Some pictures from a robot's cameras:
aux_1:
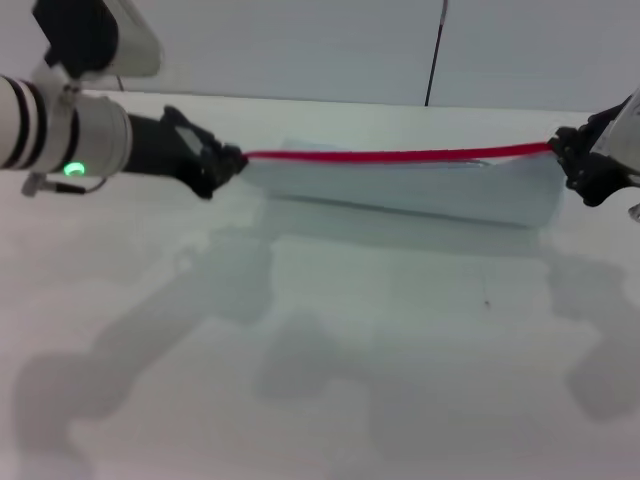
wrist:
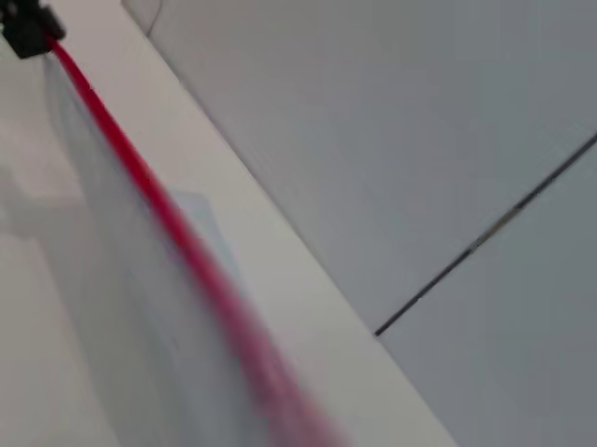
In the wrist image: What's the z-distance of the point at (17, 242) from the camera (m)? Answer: 0.347 m
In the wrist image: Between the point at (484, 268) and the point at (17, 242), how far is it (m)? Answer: 0.304 m
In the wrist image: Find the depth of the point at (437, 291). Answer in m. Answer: 0.420 m
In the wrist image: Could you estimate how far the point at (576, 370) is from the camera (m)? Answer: 0.366 m
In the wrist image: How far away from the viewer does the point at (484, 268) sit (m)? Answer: 0.394 m
